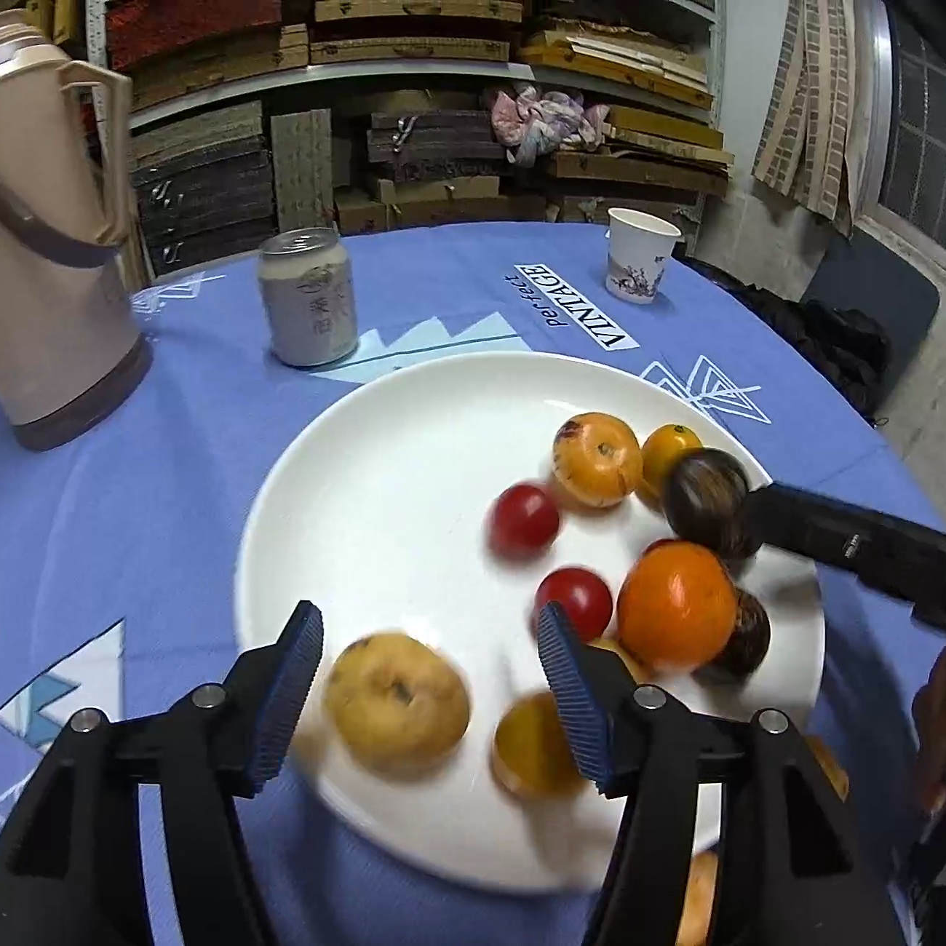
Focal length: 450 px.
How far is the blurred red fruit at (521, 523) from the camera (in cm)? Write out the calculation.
Physical size: about 3.1 cm
Endpoints: (485, 523), (560, 523)
Size in the image = 560 - 485 = 75 px
Distance = focal length * physical size / size in the image = 450 * 3.1 / 75 = 18.6 cm
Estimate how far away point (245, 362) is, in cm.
31.1
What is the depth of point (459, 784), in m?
0.132
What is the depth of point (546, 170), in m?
0.991
